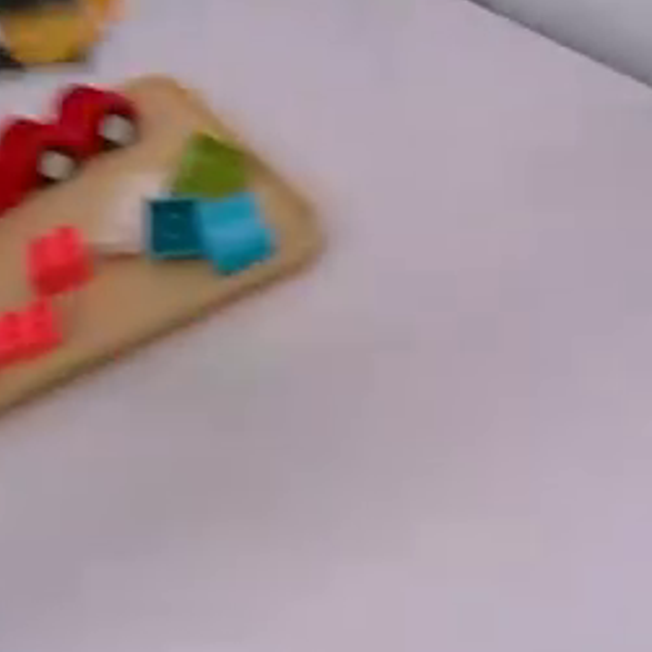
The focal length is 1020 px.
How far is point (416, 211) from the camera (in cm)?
53.2
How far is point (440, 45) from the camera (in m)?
0.663
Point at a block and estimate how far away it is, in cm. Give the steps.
Position in the image: (61, 261)
Edges: (29, 273), (87, 250)
Span in pixels = sqrt((87 - 29)**2 + (273 - 250)**2) = 62 px
True span ~ 3.3 cm
Depth = focal length * true span / span in pixels = 1020 * 3.3 / 62 = 54.3 cm
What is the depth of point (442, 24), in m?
0.684
